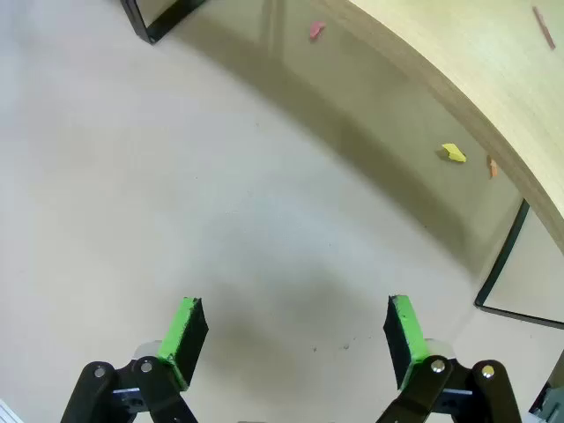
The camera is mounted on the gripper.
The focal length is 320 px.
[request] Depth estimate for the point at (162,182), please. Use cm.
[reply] I'd say 23.8 centimetres.
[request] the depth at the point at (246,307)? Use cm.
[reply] I'd estimate 23.7 centimetres.
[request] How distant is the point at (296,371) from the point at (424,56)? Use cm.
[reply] It's about 23.3 centimetres.
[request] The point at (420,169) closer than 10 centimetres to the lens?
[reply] No.
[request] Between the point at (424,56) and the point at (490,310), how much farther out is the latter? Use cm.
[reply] Around 15.9 centimetres deeper.
